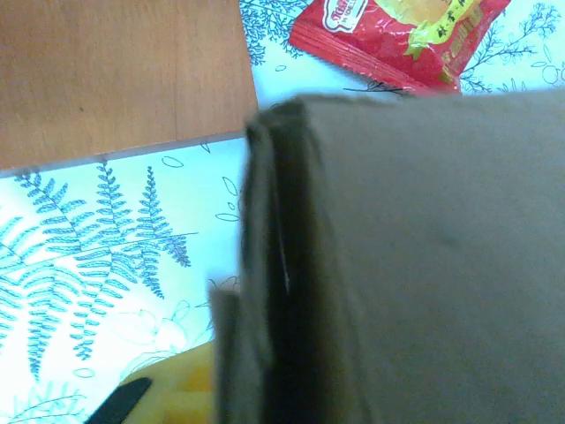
**Question:** If you compare how far the cardboard at 401,298 and the wooden block at 102,77 are from the gripper's fingertips, which one is farther?
A: the cardboard B: the wooden block
**Answer:** B: the wooden block

**Question:** I need the red snack packet at the wooden block at 102,77. Do I move it left or right in the picture?
A: right B: left
**Answer:** B: left

**Question:** Would 22 cm of travel straight ahead put the fingertips further forward than the red snack packet?
A: Yes B: No
**Answer:** A: Yes

**Question:** Should the red snack packet go down or up in the frame in order to reach the cardboard at 401,298?
A: up B: down
**Answer:** B: down

